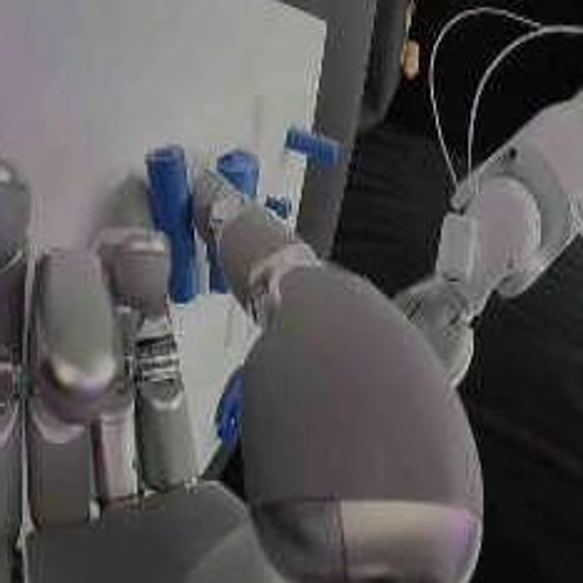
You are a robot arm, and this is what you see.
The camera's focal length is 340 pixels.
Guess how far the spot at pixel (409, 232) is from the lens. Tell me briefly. From the lens, the spot at pixel (409, 232) is about 1.692m away.
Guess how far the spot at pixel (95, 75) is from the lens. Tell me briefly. From the lens, the spot at pixel (95, 75) is about 0.090m away.
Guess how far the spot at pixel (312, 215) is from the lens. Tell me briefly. From the lens, the spot at pixel (312, 215) is about 0.514m away.
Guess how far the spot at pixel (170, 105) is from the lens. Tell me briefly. From the lens, the spot at pixel (170, 105) is about 0.131m away.
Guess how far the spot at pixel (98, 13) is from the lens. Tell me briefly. From the lens, the spot at pixel (98, 13) is about 0.082m away.
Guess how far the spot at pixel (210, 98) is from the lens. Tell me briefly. From the lens, the spot at pixel (210, 98) is about 0.157m away.
